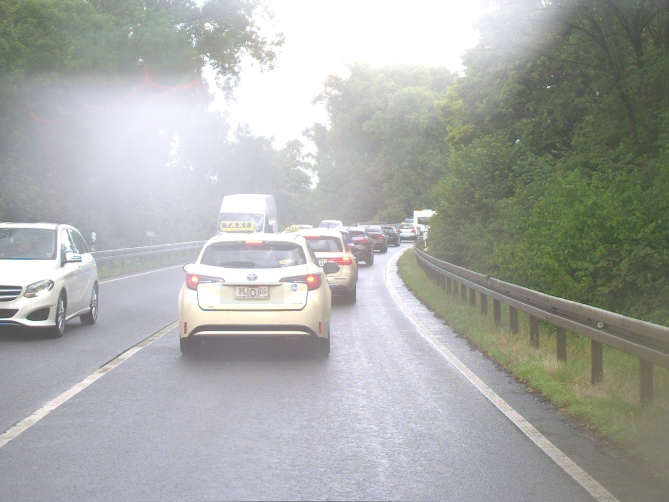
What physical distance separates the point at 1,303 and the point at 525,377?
27.3 feet

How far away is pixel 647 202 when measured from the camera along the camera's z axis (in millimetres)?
21089

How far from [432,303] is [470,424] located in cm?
1713

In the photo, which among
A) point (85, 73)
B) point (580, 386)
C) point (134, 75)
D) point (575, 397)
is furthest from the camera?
point (134, 75)

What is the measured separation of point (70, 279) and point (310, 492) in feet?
40.1

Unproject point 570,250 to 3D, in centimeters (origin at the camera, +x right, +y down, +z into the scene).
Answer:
(371, 0, 2261)

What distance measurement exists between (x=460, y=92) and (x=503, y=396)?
39.9 metres

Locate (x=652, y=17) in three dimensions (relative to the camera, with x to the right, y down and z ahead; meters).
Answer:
(6.93, -5.05, 31.36)

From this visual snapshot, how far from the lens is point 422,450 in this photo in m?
9.90

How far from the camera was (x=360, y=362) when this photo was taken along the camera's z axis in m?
16.1

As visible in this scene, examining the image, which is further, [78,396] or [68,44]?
[68,44]

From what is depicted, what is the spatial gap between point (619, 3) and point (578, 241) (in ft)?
32.3

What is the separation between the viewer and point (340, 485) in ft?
28.4

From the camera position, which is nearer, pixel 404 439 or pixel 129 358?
pixel 404 439

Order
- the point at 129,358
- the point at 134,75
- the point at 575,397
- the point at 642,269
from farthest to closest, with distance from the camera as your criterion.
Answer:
1. the point at 134,75
2. the point at 642,269
3. the point at 129,358
4. the point at 575,397

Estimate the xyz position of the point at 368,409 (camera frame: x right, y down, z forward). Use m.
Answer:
(0.28, 1.30, 11.85)

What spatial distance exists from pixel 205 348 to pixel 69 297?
4129 millimetres

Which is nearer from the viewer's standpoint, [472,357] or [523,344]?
[472,357]

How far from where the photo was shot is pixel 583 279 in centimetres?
1988

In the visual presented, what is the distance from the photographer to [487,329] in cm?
1966

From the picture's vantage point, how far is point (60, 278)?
65.0 ft

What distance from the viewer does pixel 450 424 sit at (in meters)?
11.0

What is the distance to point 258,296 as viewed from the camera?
15.8 metres
